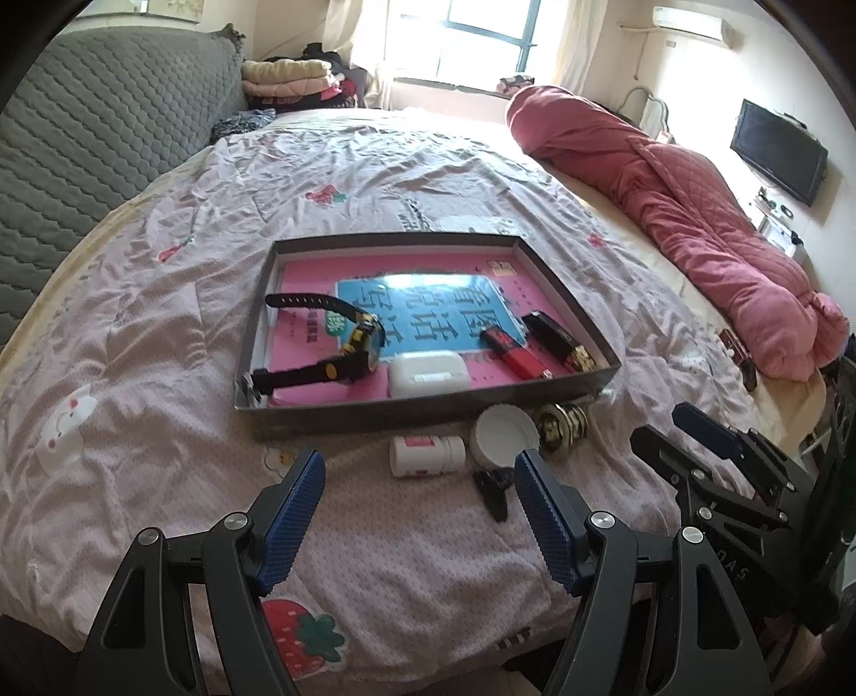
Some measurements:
Were the black-and-gold lighter at (562, 343) exchanged with an item placed at the very middle of the picture, in which direction, right or left, would the item be carried? right
In 'from the camera, the black clip is on the ___ of the watch', which option is correct, right or left? right
If this photo were mirrored by mistake, on which side of the white lid would the watch appear, left or right? right
Is a left pan the correct fix for the black-and-gold lighter at (562, 343) being off-centre? no
